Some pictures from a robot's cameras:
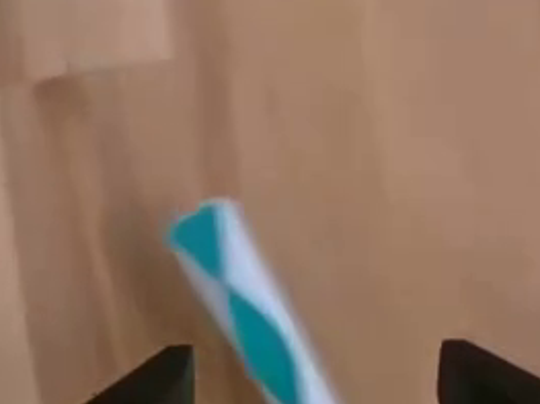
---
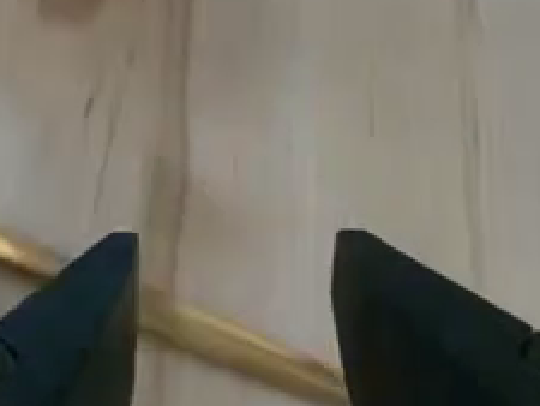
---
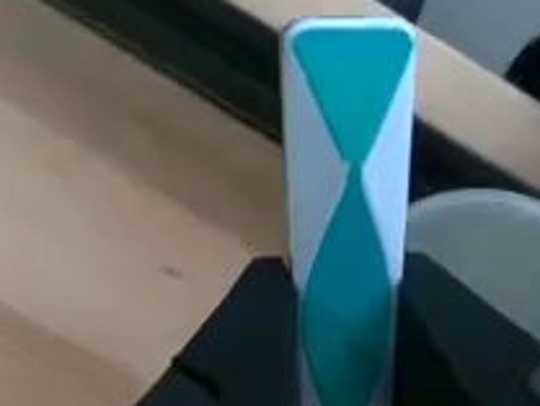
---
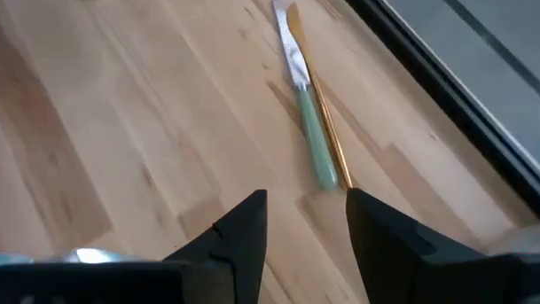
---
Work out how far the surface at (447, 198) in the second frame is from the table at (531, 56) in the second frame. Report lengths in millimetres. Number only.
59

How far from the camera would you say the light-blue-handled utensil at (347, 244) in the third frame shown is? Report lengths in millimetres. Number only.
89

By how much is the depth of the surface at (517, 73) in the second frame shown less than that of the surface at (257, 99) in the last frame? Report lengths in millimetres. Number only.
52

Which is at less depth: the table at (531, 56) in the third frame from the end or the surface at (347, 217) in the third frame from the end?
surface at (347, 217) in the third frame from the end

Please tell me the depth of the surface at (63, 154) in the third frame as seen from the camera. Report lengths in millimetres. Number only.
203

